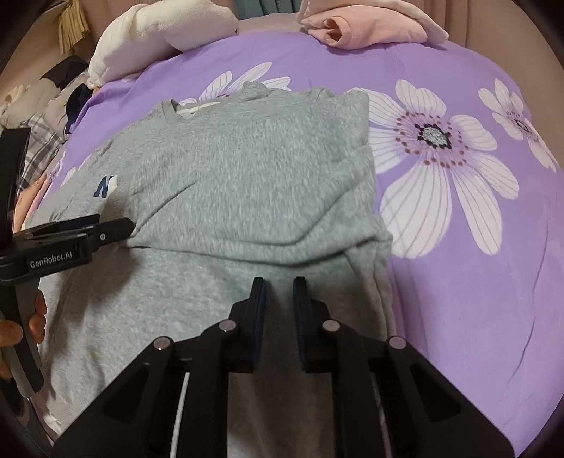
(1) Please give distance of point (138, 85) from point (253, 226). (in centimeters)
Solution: Around 52.4 centimetres, point to point.
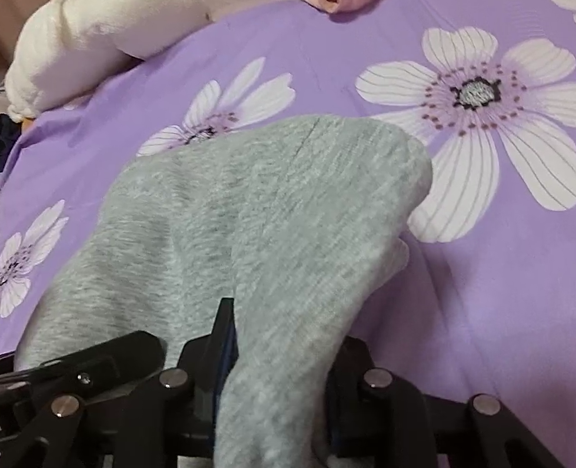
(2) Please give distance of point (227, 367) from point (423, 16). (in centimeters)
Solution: Around 41.0 centimetres, point to point.
